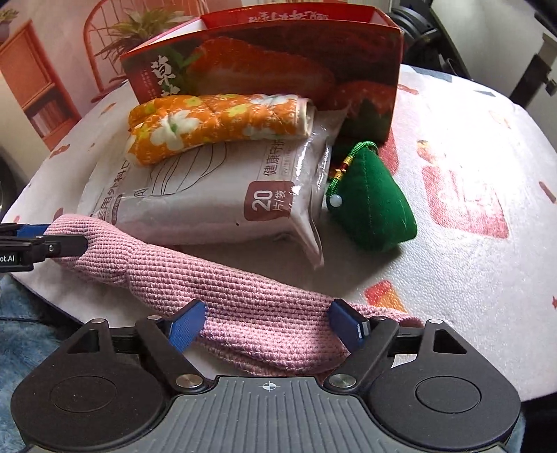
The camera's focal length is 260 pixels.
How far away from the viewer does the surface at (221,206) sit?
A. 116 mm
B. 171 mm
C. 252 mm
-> B. 171 mm
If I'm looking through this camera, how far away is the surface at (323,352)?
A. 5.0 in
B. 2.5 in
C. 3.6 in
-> A. 5.0 in
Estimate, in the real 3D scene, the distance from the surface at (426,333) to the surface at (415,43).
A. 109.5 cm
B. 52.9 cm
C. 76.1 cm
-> A. 109.5 cm
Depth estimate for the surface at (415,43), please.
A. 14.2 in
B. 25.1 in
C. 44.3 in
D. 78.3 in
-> B. 25.1 in
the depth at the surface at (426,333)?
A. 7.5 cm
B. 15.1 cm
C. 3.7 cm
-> A. 7.5 cm
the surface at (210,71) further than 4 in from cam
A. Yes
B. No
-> A. Yes
